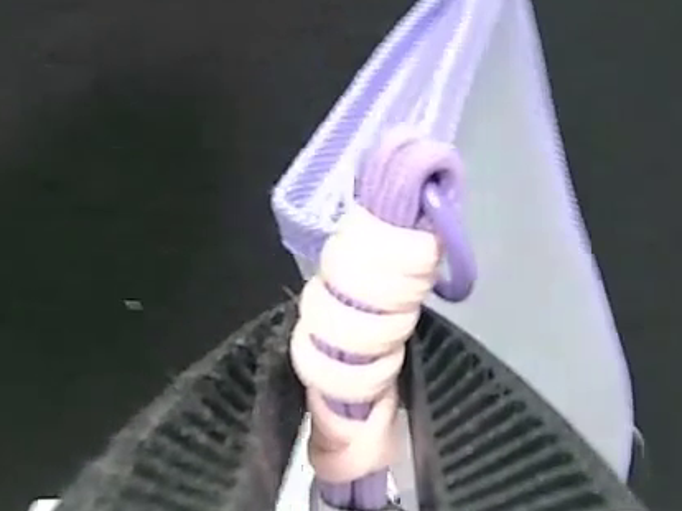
the point at [667, 417] range from camera ... 30 centimetres
the point at [298, 7] depth (from camera) ... 29 centimetres
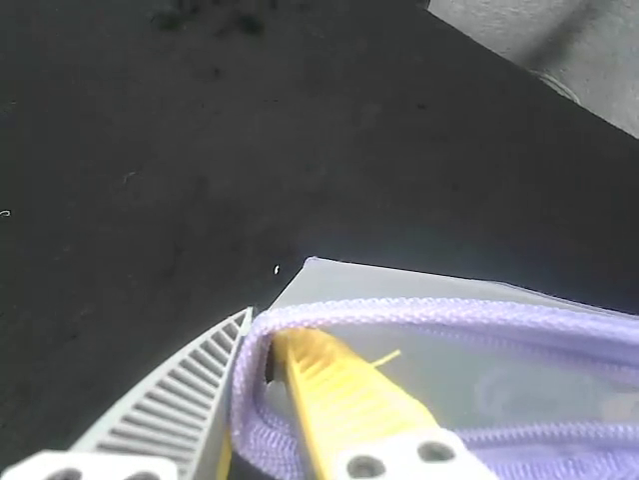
the point at [524, 241] range from camera ... 28 centimetres
the point at [164, 90] depth (from camera) ... 31 centimetres
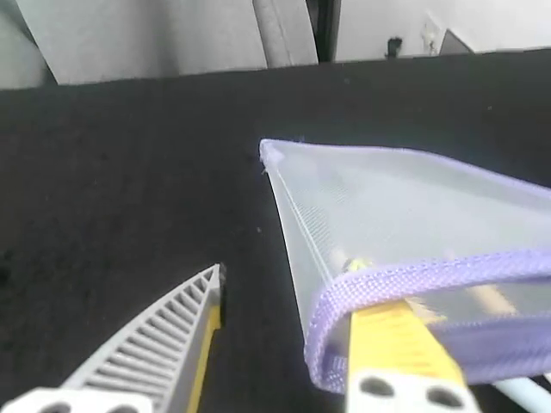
the point at [264, 385] range from camera ... 22 centimetres
the point at [106, 371] depth (from camera) ... 8 centimetres
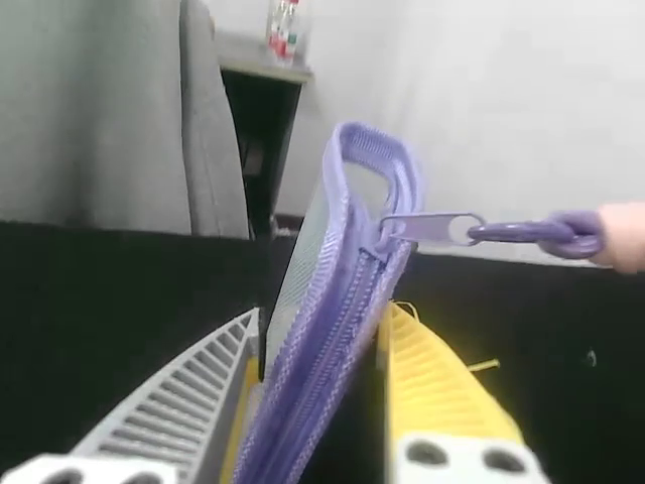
the point at [512, 454] range from camera ... 8 centimetres
the point at [421, 388] depth (from camera) ... 10 centimetres
